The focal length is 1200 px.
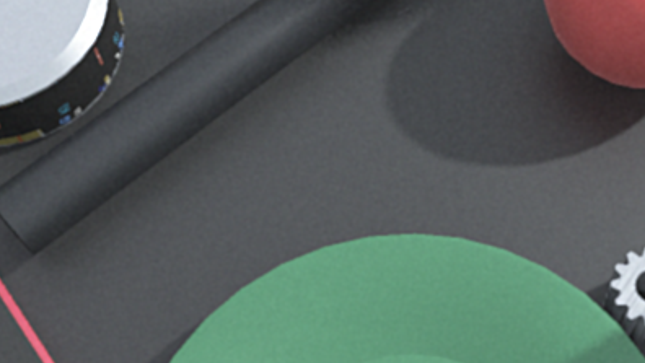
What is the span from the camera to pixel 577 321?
38.7cm

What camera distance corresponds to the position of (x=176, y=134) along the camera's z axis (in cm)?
42.5

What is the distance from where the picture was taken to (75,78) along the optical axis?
42.9cm

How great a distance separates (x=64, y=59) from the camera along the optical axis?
1.383ft

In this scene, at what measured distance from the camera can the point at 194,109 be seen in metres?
0.425

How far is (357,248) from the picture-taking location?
1.317 feet
